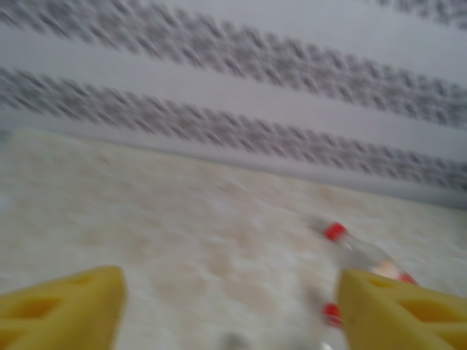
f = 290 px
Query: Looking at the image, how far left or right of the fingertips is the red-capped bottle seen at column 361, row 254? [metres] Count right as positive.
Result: 0.206
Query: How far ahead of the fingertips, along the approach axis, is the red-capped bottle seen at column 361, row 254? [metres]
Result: 0.282
